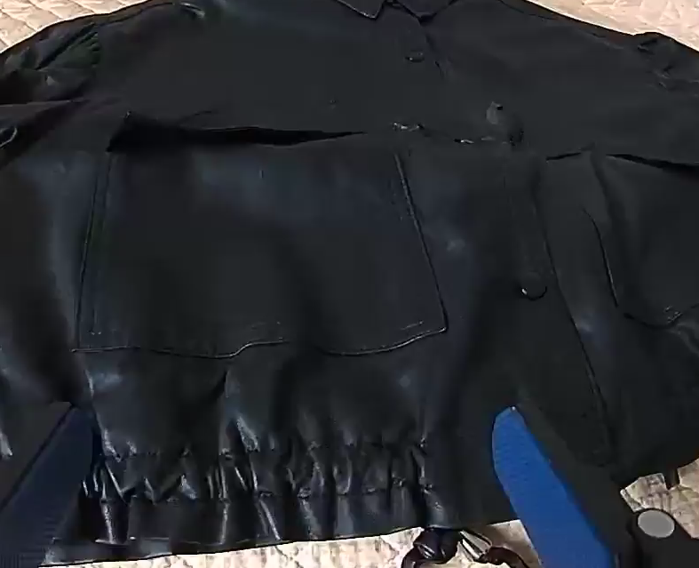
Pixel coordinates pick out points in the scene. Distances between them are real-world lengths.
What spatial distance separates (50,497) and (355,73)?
0.379 m

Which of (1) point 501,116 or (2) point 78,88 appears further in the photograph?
(1) point 501,116

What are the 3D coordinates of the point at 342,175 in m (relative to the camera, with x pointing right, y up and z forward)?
(-0.003, 0.059, 0.292)

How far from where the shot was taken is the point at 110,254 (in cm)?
24.1

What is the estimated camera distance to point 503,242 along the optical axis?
0.929 ft

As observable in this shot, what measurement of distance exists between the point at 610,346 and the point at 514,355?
56 mm

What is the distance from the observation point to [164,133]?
0.278 m

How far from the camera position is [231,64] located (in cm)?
38.5

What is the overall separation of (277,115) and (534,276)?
0.197 m

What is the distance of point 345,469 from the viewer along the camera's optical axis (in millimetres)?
204

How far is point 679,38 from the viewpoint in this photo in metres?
0.536

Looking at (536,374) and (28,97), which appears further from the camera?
(28,97)

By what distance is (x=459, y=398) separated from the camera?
0.731 ft

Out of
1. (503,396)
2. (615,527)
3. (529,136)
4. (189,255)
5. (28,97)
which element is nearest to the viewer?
(615,527)

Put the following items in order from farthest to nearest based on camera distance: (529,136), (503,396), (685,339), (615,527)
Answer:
1. (529,136)
2. (685,339)
3. (503,396)
4. (615,527)

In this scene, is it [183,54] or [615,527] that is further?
[183,54]

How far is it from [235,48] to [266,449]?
12.81 inches

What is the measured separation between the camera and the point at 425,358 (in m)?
0.235

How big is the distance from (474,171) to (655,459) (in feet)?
0.609

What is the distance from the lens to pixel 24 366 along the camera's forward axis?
204mm

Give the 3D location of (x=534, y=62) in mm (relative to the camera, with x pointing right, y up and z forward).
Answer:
(176, 201, 455)

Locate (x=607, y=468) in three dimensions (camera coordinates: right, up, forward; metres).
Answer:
(0.118, -0.083, 0.218)

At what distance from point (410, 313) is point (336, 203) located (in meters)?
0.074
